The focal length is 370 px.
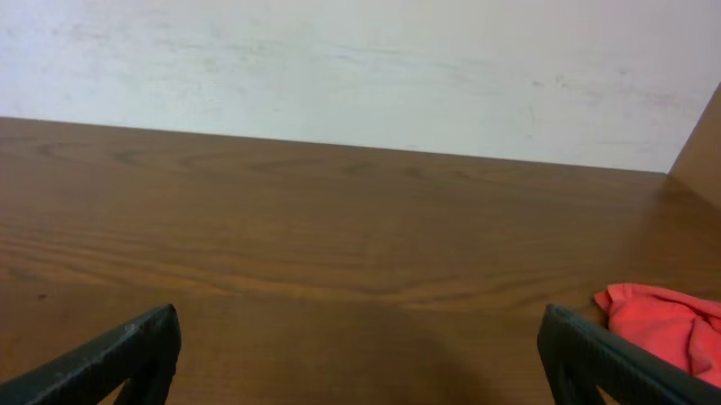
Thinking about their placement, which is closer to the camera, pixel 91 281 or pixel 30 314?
pixel 30 314

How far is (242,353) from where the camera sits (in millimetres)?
269

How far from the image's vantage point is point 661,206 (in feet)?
1.712

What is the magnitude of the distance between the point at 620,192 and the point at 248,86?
592 millimetres

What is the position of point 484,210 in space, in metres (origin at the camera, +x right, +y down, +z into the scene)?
(0.165, 0.013, 0.471)

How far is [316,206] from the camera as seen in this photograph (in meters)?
0.445

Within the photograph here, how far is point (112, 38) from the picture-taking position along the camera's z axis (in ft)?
1.775

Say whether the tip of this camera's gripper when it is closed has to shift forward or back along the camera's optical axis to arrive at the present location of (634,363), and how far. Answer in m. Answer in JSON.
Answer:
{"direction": "back", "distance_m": 0.030}

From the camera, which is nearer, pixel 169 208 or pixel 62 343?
pixel 62 343

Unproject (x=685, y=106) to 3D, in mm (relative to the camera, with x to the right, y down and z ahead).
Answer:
(512, -148, 565)

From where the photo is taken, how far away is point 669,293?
331 mm

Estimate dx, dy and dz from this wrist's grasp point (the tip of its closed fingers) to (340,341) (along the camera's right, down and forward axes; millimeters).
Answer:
(-13, 75, 191)

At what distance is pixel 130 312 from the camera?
11.49 inches

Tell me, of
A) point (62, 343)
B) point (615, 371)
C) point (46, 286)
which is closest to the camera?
point (615, 371)

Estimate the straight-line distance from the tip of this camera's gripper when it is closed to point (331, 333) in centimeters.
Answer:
21.0

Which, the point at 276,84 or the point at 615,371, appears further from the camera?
the point at 276,84

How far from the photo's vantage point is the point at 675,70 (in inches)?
21.24

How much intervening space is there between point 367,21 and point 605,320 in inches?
18.08

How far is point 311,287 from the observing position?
33.2cm

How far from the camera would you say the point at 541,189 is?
534mm

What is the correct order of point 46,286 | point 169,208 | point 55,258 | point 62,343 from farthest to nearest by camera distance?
1. point 169,208
2. point 55,258
3. point 46,286
4. point 62,343

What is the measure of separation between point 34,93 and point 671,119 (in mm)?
1025

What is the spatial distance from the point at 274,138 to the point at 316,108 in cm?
8.9

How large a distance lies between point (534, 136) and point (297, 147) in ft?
1.268

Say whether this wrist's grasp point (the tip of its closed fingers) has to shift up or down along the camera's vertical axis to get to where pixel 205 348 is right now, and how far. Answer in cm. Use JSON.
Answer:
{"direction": "down", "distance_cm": 7.5}

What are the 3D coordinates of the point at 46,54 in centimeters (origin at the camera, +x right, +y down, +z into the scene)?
(-47.7, -22.5, 55.6)

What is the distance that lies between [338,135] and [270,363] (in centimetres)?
41.1
